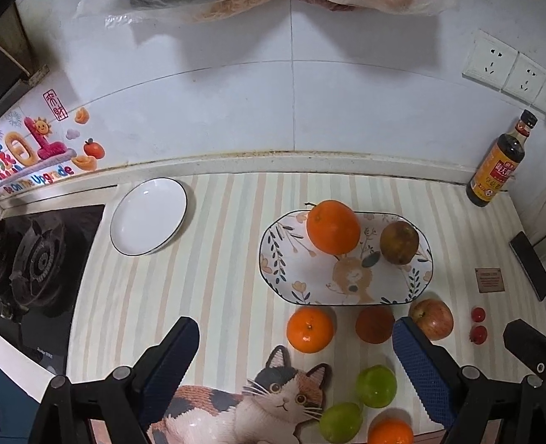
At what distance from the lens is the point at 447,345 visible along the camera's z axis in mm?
295

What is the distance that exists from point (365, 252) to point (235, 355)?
0.834 feet

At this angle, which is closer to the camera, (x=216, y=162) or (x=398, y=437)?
(x=398, y=437)

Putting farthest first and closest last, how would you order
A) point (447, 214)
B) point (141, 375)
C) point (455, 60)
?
point (447, 214)
point (455, 60)
point (141, 375)

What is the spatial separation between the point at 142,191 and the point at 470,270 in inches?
25.78

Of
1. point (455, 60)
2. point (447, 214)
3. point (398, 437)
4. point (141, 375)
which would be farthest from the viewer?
point (447, 214)

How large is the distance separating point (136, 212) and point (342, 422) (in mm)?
506

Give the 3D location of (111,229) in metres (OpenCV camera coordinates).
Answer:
(-0.321, 0.007, 0.438)

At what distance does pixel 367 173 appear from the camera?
478mm

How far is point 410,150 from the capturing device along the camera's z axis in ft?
1.40

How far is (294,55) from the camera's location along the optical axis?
304 mm

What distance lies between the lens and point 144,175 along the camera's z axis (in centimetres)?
51.6

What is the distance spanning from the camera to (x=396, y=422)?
0.735ft

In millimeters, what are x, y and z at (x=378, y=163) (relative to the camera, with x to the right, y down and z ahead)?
(200, -116, 454)

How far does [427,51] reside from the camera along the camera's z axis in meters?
0.25

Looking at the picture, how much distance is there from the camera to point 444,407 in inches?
2.01

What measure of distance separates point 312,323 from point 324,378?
3.48 inches

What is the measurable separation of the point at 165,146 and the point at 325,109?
1.010 ft

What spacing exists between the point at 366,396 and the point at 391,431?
2.49 inches

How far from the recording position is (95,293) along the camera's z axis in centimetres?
39.6

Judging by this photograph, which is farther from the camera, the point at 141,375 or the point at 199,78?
the point at 199,78

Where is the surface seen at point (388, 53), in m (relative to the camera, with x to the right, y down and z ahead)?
(0.152, -0.241, 0.276)
